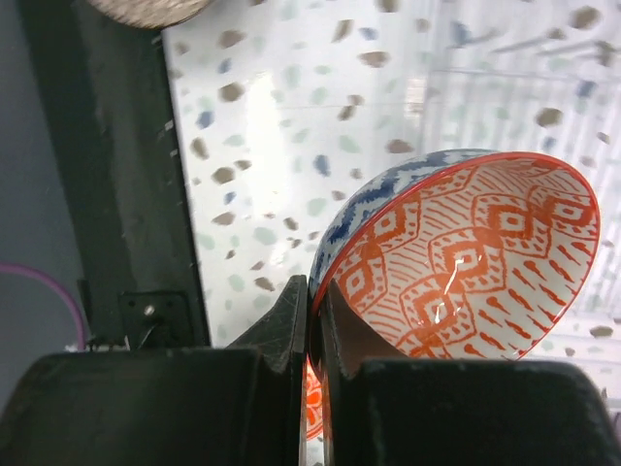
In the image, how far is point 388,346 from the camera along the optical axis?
0.082 meters

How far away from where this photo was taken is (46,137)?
33.7 cm

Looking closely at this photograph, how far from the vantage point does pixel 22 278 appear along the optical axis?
0.389 metres

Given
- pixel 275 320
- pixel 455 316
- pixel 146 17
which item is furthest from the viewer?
pixel 146 17

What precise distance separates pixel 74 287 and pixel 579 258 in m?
0.428

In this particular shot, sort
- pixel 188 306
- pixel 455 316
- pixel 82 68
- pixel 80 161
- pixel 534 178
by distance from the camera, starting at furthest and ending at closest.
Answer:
pixel 188 306 → pixel 80 161 → pixel 82 68 → pixel 455 316 → pixel 534 178

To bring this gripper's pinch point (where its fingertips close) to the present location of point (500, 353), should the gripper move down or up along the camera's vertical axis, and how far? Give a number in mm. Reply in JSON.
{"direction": "down", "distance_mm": 33}

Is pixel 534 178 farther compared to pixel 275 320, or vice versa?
pixel 534 178

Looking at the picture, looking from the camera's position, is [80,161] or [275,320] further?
[80,161]

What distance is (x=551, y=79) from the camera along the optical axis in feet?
0.967

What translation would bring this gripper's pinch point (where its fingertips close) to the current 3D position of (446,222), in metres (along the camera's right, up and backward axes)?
(0.058, 0.025, -0.018)

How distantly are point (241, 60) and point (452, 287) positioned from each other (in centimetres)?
24.7

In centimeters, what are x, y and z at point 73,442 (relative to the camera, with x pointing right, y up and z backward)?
(-1.9, -1.6, -3.0)

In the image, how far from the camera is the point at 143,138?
331 mm

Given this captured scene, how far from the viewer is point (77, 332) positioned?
15.95 inches

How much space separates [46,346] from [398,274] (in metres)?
0.429

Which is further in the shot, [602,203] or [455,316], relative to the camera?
[602,203]

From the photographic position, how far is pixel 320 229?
0.351 meters

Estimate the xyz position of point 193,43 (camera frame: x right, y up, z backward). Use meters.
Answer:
(-0.101, 0.158, -0.306)

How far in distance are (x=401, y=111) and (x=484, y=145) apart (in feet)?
0.247

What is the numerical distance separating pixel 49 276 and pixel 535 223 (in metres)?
0.433

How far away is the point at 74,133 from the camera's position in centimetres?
33.4

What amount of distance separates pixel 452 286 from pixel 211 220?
0.246 m

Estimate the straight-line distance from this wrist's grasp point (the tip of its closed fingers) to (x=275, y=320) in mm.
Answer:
53

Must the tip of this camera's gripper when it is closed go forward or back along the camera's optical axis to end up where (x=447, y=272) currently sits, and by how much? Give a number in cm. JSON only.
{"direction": "forward", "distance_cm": 2.6}

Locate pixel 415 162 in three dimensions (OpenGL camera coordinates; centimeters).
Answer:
(3.2, 2.5, -12.5)

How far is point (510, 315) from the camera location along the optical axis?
6.67 inches
